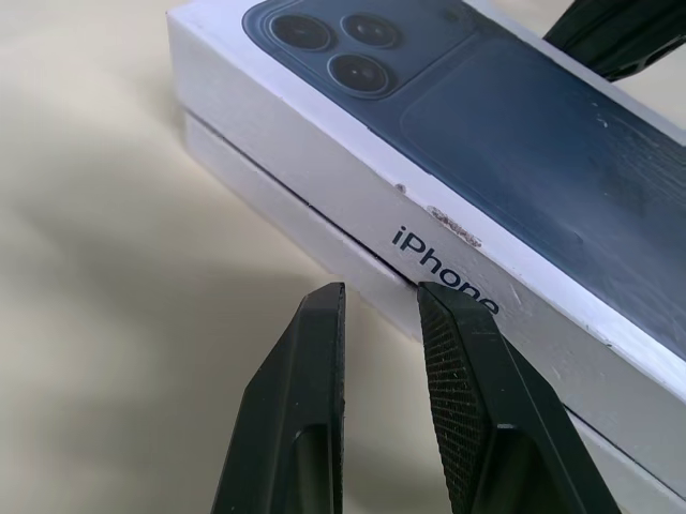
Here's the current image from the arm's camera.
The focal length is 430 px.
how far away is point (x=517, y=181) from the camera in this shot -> 9.7 centimetres
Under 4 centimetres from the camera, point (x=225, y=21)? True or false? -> false
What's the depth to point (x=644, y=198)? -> 10.6 centimetres
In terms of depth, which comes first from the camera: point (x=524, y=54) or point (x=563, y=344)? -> point (x=563, y=344)
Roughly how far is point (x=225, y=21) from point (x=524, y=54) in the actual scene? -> 8.7 centimetres
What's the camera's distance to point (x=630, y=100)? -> 12.8 centimetres
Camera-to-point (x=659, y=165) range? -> 11.5 centimetres
